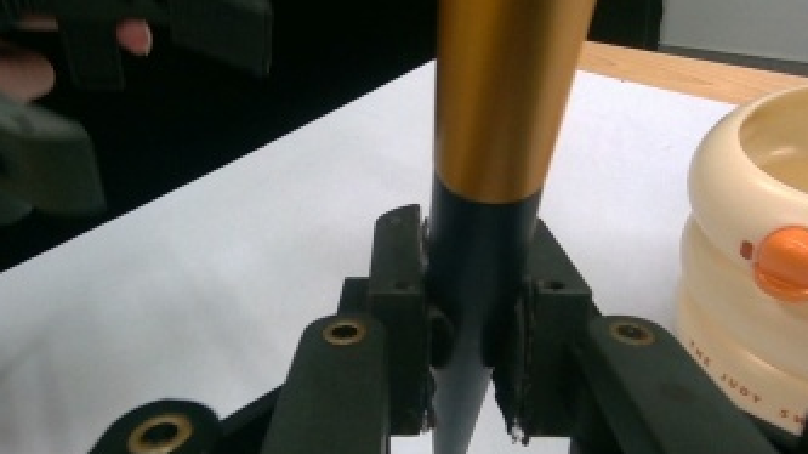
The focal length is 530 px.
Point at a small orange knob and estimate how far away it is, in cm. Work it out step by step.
Position in the image: (789, 260)
Edge pixels: (791, 227), (791, 302)
Size in pixels = 302 − 227 = 75 px
Real size ≈ 2.1 cm
Depth = focal length × real size ÷ size in pixels = 530 × 2.1 ÷ 75 = 14.8 cm
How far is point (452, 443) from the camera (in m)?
0.106
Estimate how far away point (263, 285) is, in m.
0.328
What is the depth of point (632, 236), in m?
0.290
